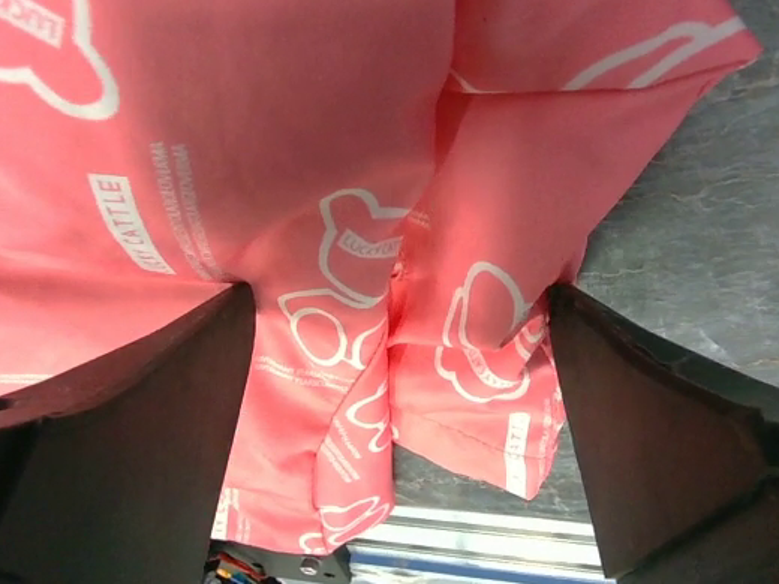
Question: The garment near (366, 93) — depth? Answer in mm.
Answer: 97 mm.

